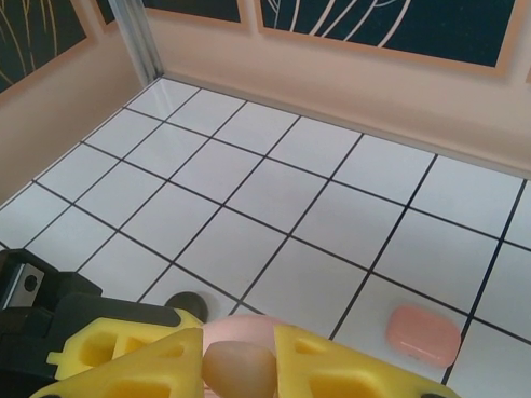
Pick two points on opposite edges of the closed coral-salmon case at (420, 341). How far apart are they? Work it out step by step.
Physical size ≈ 4.5 cm
Edge pixels: (414, 357), (432, 312)
Size in the image = √((432 - 414)² + (357 - 312)²) = 48 px
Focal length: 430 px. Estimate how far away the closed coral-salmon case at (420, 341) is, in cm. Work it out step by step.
Depth = focal length · physical size / size in the image = 430 · 4.5 / 48 = 40.3 cm
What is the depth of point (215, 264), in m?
0.492
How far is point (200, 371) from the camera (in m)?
0.072
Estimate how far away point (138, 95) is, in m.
0.773
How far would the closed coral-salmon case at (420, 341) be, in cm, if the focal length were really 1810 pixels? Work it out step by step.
Depth = focal length · physical size / size in the image = 1810 · 4.5 / 48 = 169.7 cm
